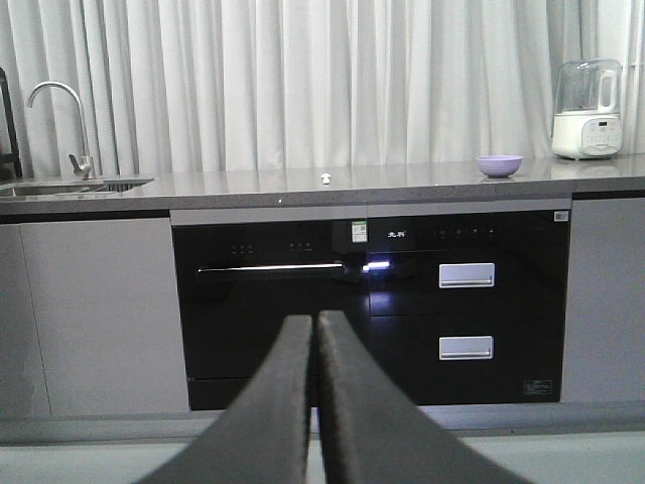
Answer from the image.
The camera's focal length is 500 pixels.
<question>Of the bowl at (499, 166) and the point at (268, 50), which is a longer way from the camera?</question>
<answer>The point at (268, 50), I'd say.</answer>
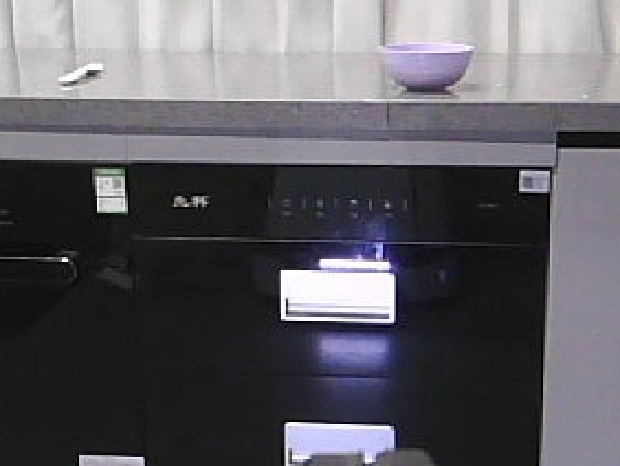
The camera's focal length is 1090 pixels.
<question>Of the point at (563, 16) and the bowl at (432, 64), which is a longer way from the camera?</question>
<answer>The point at (563, 16), I'd say.</answer>
